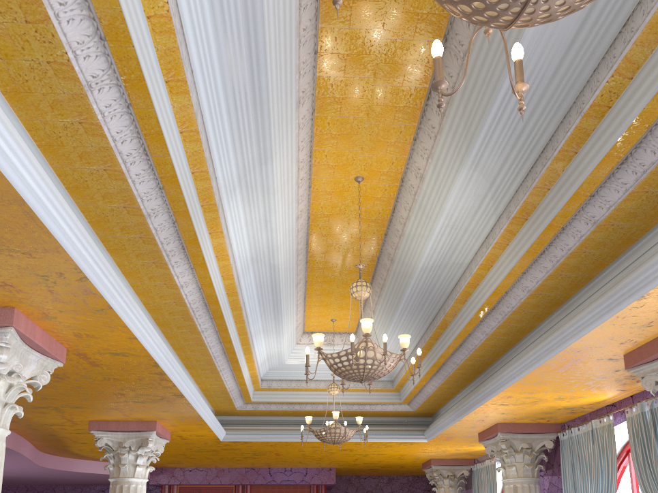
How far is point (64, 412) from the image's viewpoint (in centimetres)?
814

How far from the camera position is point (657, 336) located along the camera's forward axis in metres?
5.28

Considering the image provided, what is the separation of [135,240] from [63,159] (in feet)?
3.38

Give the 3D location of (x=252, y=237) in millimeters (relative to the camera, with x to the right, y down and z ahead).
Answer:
(-768, -81, 6111)

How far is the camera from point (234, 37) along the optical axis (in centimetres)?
398

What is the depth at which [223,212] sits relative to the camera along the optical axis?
5.39 metres

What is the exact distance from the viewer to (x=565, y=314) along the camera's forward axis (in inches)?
233

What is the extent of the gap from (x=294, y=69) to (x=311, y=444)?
830 centimetres

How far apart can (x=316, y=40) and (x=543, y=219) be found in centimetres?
217

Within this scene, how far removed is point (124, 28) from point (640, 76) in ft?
9.21

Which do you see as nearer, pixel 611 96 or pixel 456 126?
pixel 611 96

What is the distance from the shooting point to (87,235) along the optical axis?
3877 mm

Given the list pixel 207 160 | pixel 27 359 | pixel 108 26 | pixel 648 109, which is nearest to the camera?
pixel 108 26

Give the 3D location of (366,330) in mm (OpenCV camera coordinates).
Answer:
(320, 701, 4980)

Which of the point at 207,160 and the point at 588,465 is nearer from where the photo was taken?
the point at 207,160

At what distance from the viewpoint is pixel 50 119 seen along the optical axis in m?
3.58

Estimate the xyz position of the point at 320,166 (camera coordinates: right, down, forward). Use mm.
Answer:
(-85, -729, 5982)

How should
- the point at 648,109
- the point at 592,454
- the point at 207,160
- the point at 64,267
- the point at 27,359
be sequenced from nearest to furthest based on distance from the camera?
the point at 648,109 < the point at 64,267 < the point at 207,160 < the point at 27,359 < the point at 592,454

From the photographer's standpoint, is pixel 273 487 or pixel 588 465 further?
pixel 273 487

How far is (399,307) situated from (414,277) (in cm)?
94

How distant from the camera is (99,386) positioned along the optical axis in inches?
267

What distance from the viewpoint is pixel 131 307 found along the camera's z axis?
4821 millimetres

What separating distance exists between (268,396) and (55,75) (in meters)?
8.02
